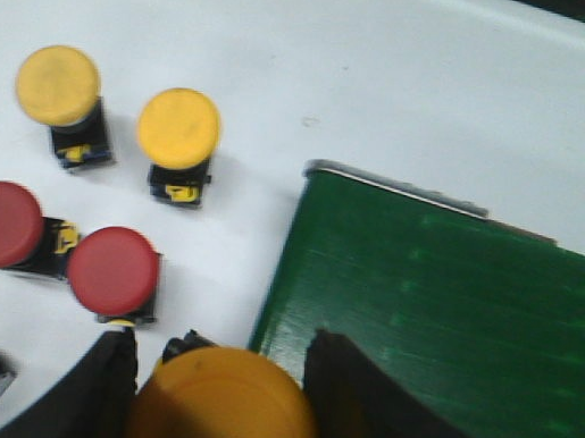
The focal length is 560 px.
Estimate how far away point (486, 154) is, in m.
0.32
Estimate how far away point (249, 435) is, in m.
0.10
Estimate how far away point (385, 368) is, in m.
0.23
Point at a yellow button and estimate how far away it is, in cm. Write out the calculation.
Position in the image: (180, 123)
Opposite edges: (138, 129), (219, 129)
Span in pixels = 219 - 138 = 81 px
True span ≈ 3.6 cm
Depth = focal length × true span / span in pixels = 560 × 3.6 / 81 = 24.9 cm
